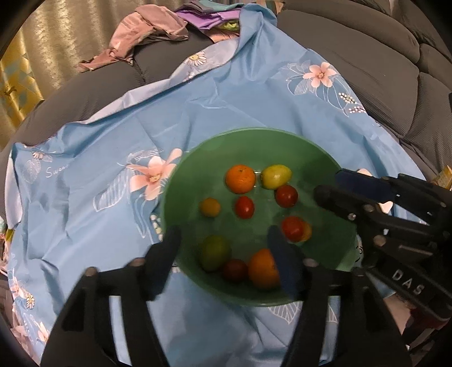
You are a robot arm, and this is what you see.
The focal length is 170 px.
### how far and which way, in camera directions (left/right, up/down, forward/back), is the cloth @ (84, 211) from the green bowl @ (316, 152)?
0.354 metres left, 0.086 metres down, 0.026 metres forward

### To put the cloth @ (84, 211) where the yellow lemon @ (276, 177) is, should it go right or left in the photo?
Right

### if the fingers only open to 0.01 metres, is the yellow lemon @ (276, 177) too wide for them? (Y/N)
Y

